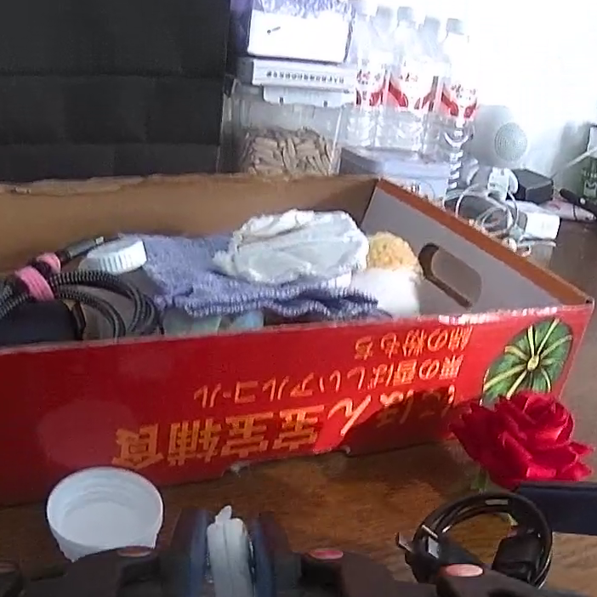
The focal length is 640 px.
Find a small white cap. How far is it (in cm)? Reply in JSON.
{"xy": [227, 550], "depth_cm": 12.1}
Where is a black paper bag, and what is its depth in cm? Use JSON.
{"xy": [91, 31], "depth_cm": 49.0}
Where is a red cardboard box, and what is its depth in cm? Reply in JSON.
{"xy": [235, 406], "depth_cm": 23.9}
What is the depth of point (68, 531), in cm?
20.7
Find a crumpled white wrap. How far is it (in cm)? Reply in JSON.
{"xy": [295, 244], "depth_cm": 32.1}
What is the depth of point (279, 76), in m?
0.50
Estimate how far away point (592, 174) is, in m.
0.75
